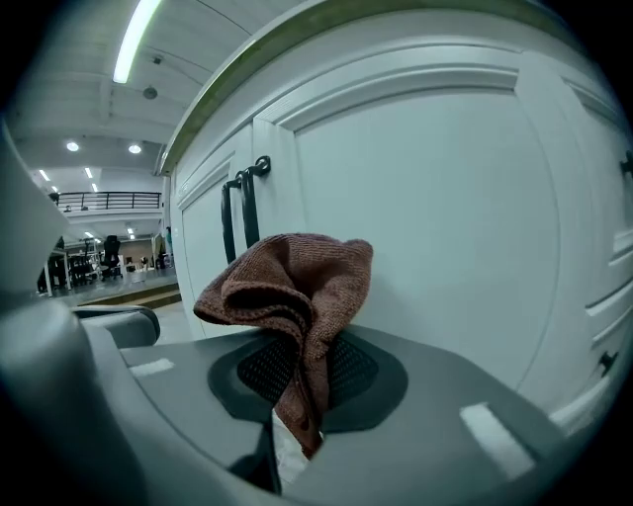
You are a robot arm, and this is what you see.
<question>Where along the depth axis is point (302,255), counting from the camera?</question>
<answer>around 8.7cm</answer>
<question>Estimate depth: point (194,155).</question>
<answer>around 20.2cm</answer>
<question>depth from camera for point (255,189)</question>
<answer>around 13.0cm</answer>
<question>How far away from the viewer does point (412,153) sit?</question>
<answer>around 7.3cm</answer>
<question>Distance, point (210,209) to point (255,189)?</question>
<answer>around 11.2cm</answer>
<question>Point (222,263) is how far from point (302,255)?</question>
<answer>around 15.0cm</answer>
<question>Quick check: how far is point (318,118) from point (194,155)?</question>
<answer>around 25.7cm</answer>
